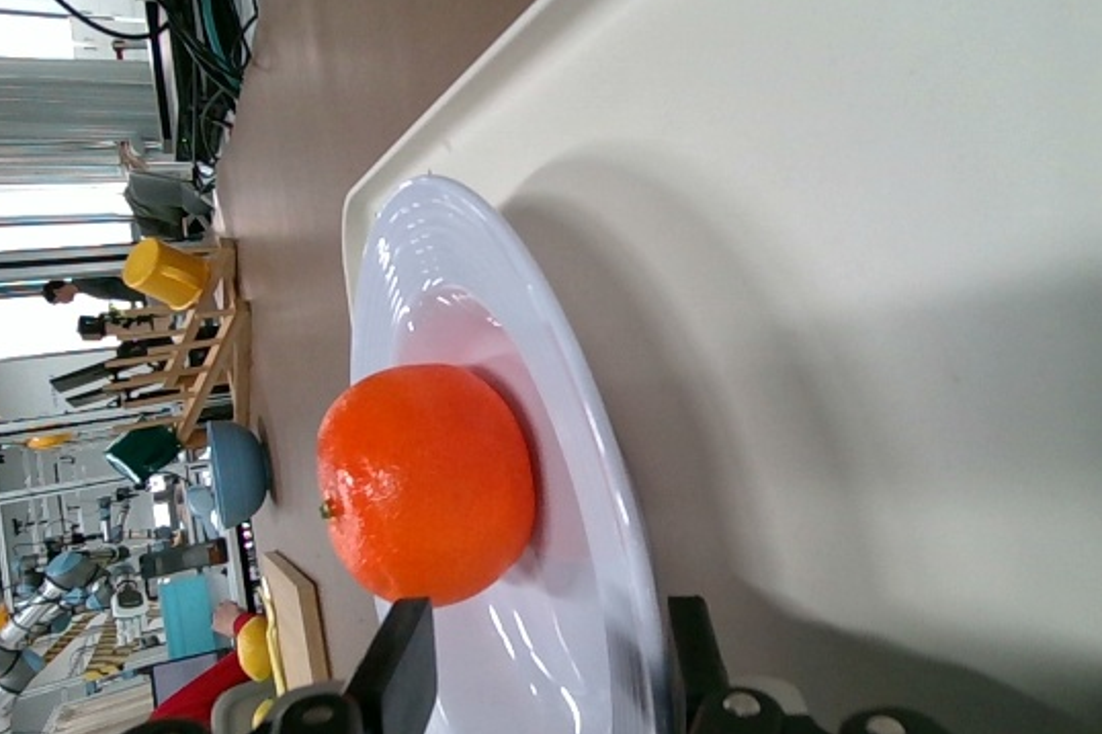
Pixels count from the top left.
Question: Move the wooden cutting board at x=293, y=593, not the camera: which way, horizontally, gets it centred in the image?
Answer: right

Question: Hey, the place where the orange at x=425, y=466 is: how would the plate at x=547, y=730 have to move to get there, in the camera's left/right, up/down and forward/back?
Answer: left: 1.3 inches / up: 3.3 inches / back: 0.8 inches

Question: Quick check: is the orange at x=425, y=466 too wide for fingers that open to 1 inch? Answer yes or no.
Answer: yes

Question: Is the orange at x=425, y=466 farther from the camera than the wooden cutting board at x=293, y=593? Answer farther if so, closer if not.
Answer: closer

